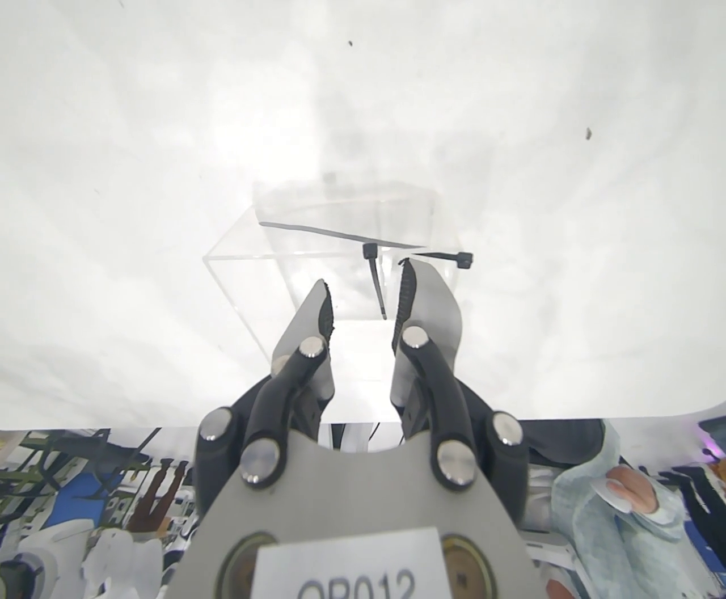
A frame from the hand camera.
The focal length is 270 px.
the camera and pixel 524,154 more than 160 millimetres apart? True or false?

false

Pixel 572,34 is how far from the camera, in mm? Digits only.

78

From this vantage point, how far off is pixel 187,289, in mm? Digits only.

163

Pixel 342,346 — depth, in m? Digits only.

0.200

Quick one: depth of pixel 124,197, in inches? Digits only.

4.7

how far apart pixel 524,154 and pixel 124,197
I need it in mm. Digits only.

181

